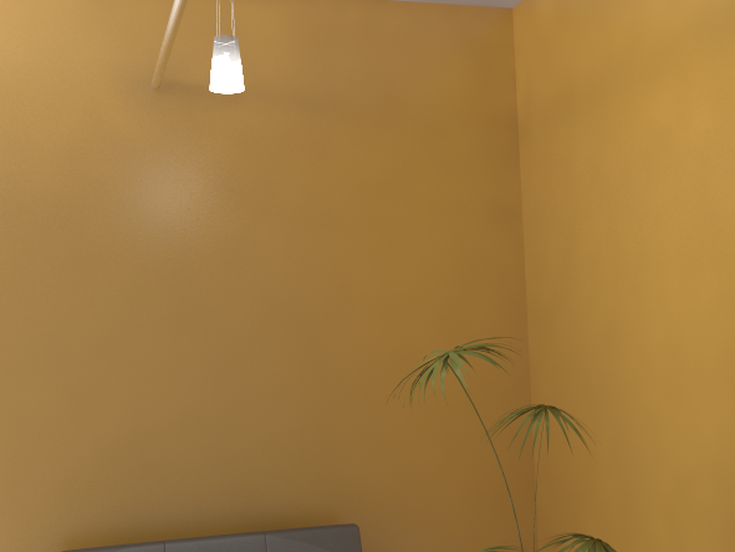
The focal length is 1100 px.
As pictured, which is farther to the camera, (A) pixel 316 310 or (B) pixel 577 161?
(A) pixel 316 310

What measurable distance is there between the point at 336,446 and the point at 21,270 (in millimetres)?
2418

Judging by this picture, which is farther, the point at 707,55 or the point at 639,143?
the point at 639,143

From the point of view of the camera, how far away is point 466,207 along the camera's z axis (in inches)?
323

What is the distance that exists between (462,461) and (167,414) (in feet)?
6.96

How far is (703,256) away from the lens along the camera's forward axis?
19.3ft

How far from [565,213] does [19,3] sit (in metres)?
3.95

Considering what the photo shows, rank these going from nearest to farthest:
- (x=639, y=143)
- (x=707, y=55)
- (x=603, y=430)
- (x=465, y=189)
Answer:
(x=707, y=55) → (x=639, y=143) → (x=603, y=430) → (x=465, y=189)

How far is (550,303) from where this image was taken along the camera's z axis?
25.7ft

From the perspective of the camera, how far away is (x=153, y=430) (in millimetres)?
7523

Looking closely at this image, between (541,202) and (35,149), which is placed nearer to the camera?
(35,149)

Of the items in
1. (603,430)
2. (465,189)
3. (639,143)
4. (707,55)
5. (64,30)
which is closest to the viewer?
(707,55)

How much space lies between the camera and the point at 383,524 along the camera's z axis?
25.8ft

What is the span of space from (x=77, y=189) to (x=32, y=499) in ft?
6.63

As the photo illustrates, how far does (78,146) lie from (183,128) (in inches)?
27.5

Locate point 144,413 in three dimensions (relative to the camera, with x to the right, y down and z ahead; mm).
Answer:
(-1471, 909, 7519)

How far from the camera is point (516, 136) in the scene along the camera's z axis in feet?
27.4

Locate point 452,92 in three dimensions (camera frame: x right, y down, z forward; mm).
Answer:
(636, -1380, 8228)

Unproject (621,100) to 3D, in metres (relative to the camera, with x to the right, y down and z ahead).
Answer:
(1.58, -1.09, 6.73)

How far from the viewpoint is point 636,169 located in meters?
6.57

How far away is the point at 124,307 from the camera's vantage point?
753cm

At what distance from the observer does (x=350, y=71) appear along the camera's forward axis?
8.04 meters

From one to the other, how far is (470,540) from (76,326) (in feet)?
10.3
